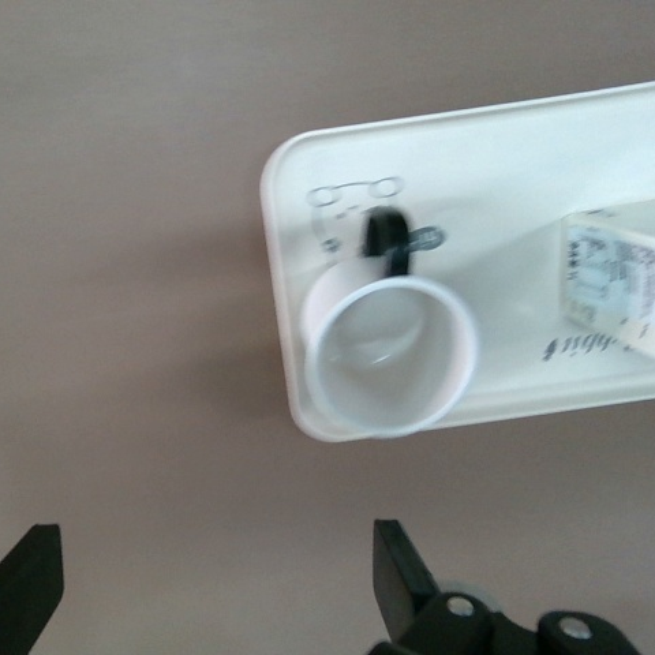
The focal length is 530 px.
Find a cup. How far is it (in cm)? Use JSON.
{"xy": [390, 337], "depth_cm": 37.9}
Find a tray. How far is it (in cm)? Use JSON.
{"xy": [493, 176], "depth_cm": 34.3}
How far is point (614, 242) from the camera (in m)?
0.312
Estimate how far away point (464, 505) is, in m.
0.432
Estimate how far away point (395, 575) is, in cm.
12.3
